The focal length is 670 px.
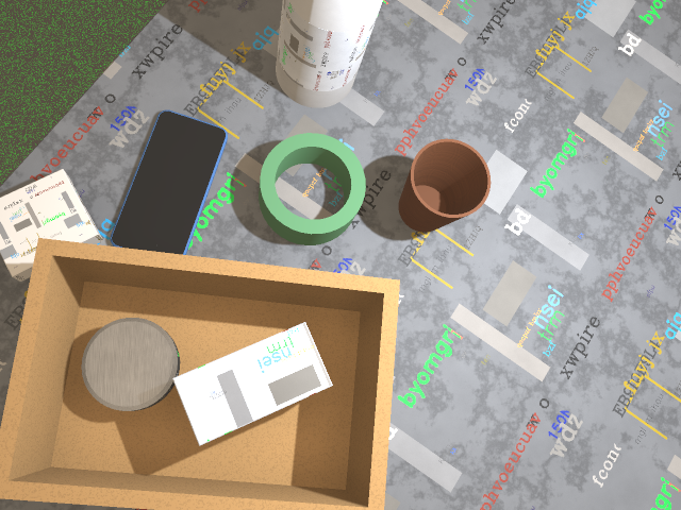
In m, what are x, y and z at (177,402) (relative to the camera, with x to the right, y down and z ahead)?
(-0.156, 0.141, 0.643)

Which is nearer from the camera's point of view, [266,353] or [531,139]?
[266,353]

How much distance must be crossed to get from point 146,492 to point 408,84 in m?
0.50

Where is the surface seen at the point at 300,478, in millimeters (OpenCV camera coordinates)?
(-38, 215, 644)

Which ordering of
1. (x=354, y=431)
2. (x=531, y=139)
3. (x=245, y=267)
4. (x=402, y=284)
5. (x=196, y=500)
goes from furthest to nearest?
(x=531, y=139), (x=402, y=284), (x=354, y=431), (x=245, y=267), (x=196, y=500)

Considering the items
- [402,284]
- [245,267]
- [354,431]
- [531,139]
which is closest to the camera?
[245,267]

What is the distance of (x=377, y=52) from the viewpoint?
75.9 centimetres

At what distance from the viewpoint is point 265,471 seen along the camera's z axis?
641 millimetres

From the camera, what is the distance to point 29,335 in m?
0.53

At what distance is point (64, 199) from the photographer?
0.65m

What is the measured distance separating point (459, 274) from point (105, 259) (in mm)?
360

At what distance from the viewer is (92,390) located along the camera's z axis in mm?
602

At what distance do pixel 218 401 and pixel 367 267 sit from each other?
0.708 feet

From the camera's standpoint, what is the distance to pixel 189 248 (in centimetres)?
68.0

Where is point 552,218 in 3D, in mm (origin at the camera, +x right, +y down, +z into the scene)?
(236, -41, 746)

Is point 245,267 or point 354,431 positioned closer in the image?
point 245,267

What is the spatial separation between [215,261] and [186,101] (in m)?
0.24

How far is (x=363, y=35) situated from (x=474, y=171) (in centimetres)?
16.8

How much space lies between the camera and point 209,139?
0.70 metres

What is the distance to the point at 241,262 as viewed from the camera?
1.846ft

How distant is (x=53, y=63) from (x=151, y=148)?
3.058 feet

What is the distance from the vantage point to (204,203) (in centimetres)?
69.2
